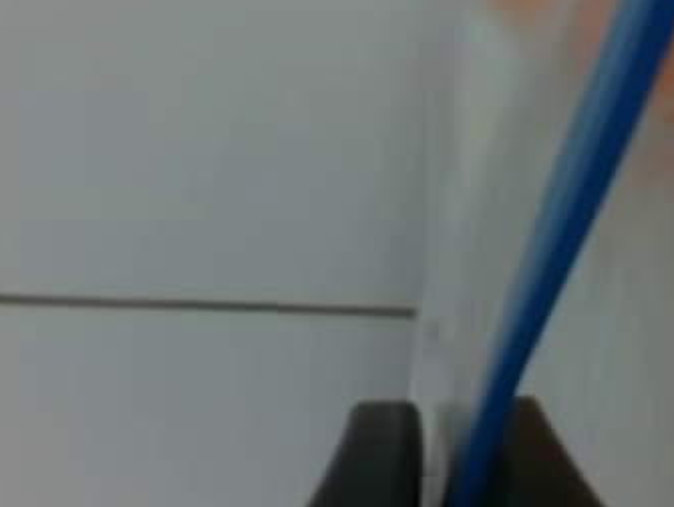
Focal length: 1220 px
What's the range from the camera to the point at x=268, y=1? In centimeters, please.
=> About 40.3 cm from the camera.
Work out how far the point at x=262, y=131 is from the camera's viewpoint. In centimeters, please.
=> Somewhere near 41.9 cm.
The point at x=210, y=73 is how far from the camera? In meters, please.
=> Close to 0.409 m.
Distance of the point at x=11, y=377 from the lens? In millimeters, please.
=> Roughly 435 mm.
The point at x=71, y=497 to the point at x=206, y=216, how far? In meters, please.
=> 0.116 m or so.
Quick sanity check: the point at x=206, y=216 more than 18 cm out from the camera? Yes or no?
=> yes
